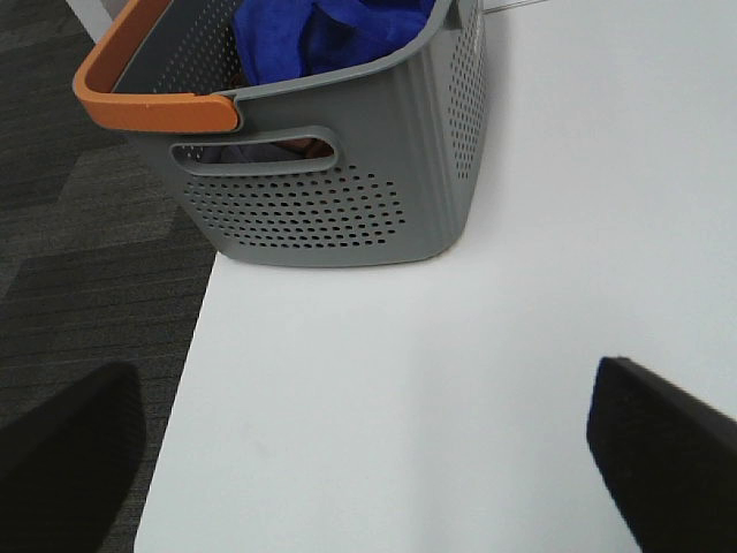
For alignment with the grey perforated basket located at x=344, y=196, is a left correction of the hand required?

yep

